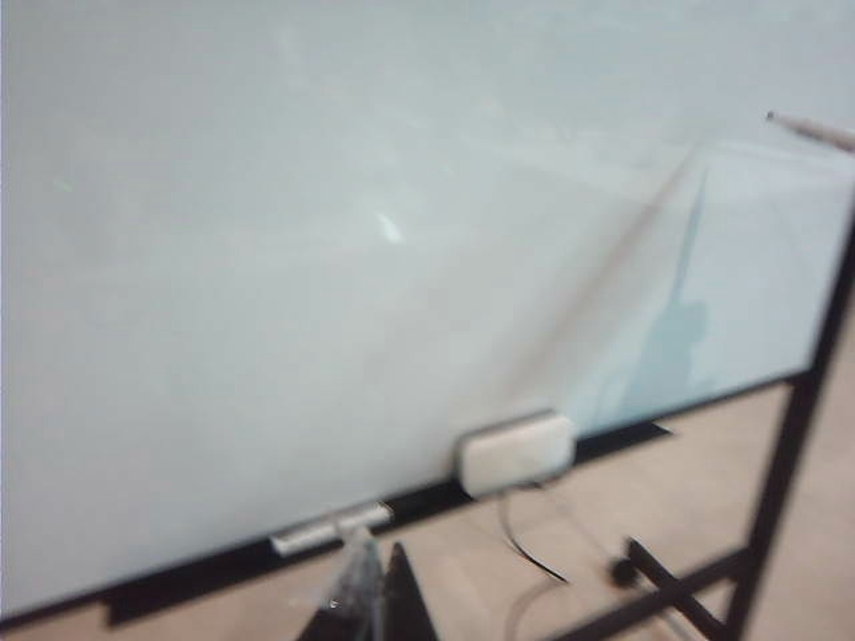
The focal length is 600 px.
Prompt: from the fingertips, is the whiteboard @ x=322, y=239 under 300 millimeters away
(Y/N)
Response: N

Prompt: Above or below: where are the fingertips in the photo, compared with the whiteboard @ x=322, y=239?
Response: below

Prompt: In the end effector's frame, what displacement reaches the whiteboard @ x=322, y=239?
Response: left 83 millimeters, down 89 millimeters, forward 367 millimeters

